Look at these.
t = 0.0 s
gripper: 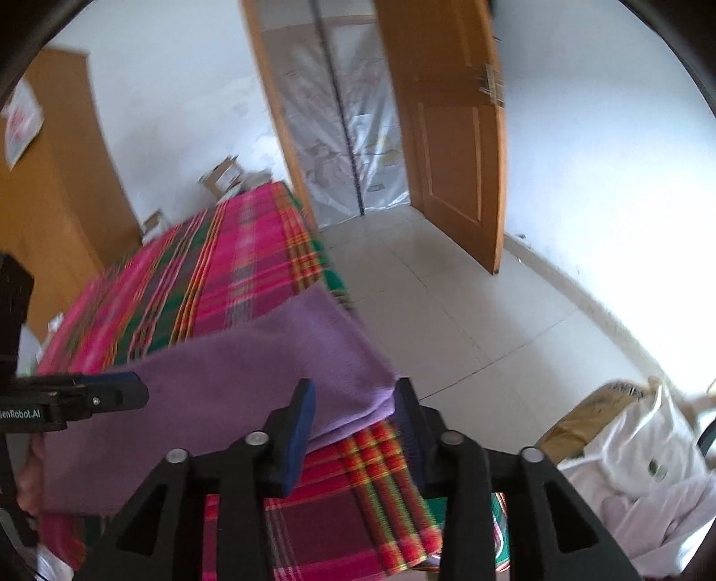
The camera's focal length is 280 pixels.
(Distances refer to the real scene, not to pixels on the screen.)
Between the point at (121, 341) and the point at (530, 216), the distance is 155.0 cm.
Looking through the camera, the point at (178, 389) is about 17.1 cm away.
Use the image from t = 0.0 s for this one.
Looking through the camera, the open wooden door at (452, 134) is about 107.9 cm away.
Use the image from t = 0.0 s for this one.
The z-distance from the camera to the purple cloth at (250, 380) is 16.6 cm.
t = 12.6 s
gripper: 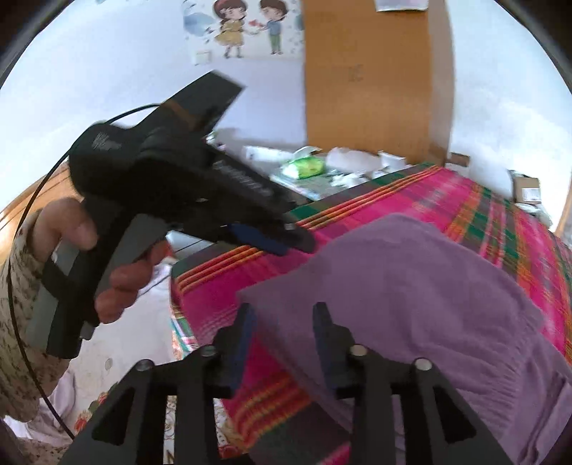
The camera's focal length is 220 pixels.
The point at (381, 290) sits 16.3 cm from the camera.
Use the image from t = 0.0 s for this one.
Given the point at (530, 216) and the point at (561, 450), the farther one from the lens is the point at (530, 216).
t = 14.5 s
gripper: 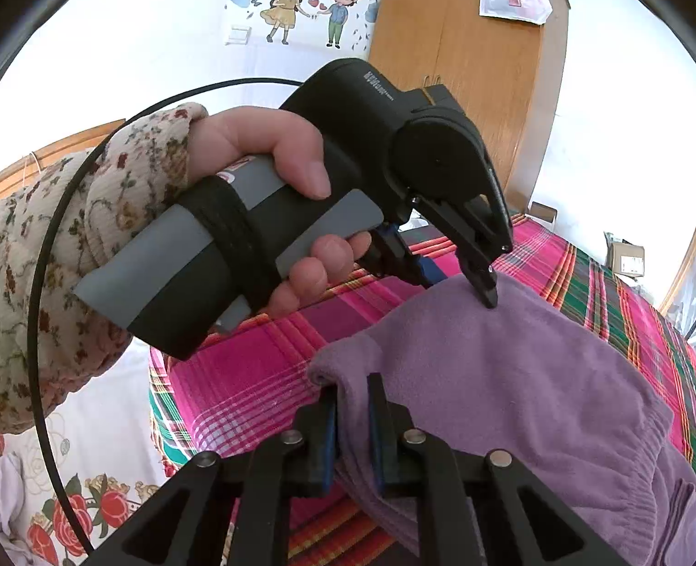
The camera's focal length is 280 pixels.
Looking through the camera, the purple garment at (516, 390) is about 12.0 cm away.
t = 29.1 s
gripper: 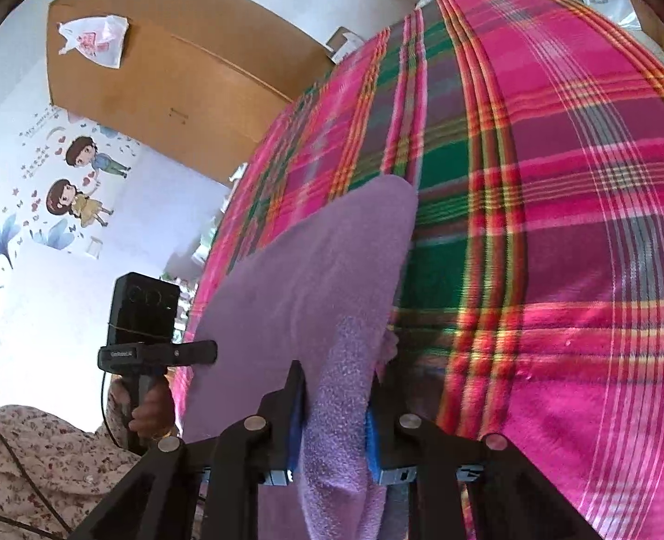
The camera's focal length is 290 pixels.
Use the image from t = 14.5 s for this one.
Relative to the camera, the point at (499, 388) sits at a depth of 12.3 cm.
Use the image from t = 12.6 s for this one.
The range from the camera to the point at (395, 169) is 55.8 cm.
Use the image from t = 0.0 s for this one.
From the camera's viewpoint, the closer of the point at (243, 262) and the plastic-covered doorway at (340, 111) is the point at (243, 262).
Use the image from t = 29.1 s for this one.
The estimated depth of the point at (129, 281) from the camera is 26.6 cm.
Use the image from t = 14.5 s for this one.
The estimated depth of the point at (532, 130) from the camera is 71.9 cm.
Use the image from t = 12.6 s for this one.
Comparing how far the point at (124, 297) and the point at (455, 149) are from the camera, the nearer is the point at (124, 297).
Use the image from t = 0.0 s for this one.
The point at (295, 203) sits 46.5 cm from the camera.
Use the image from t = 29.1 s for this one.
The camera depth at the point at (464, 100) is 16.8 cm.
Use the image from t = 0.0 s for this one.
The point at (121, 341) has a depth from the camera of 26.6 cm.
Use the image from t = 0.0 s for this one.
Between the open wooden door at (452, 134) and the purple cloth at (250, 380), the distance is 140.8 cm.
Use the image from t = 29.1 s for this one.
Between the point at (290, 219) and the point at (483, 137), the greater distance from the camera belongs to the point at (290, 219).
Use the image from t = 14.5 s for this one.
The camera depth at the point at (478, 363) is 13.6 cm.
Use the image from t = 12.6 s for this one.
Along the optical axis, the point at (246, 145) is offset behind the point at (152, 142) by 107.4 cm.
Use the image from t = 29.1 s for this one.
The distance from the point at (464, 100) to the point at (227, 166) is 149.3 cm.
